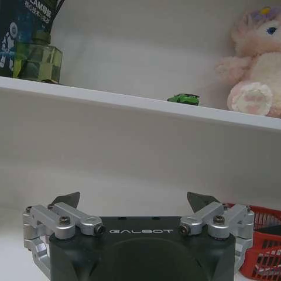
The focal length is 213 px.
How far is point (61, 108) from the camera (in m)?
0.550
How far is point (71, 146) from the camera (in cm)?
56.0
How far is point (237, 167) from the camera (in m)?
0.556
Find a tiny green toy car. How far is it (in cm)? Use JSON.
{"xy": [183, 98], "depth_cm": 37.0}
